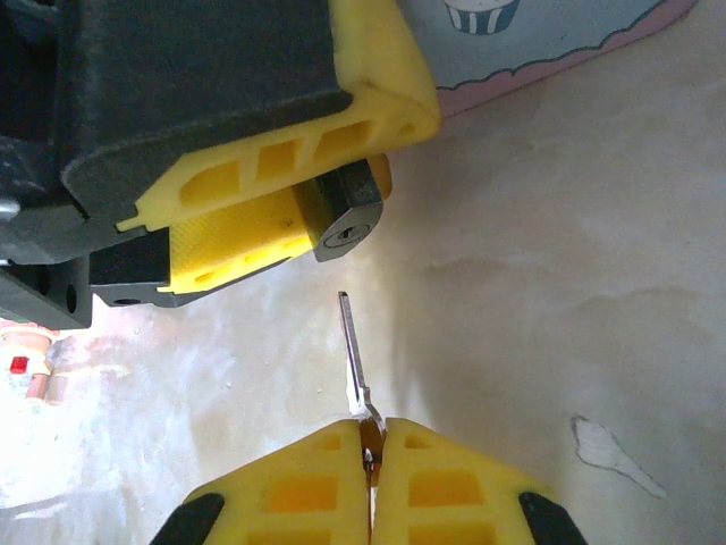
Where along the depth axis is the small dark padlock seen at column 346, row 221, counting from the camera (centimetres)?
That's 9.3 cm.
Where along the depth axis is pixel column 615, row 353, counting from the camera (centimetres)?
That's 8.0 cm.
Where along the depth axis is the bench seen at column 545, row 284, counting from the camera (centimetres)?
That's 9.3 cm.
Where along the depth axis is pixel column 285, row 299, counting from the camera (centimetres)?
That's 15.6 cm.
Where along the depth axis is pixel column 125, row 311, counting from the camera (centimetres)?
That's 26.2 cm.
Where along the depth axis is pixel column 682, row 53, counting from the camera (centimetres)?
That's 8.9 cm.
